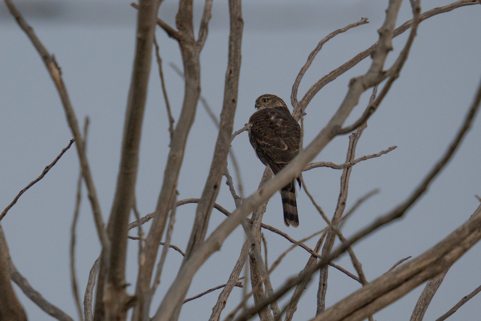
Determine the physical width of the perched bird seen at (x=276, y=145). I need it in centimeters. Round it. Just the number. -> 10
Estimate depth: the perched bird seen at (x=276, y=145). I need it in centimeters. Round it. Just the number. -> 174
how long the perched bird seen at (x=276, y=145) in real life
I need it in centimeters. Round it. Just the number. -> 29
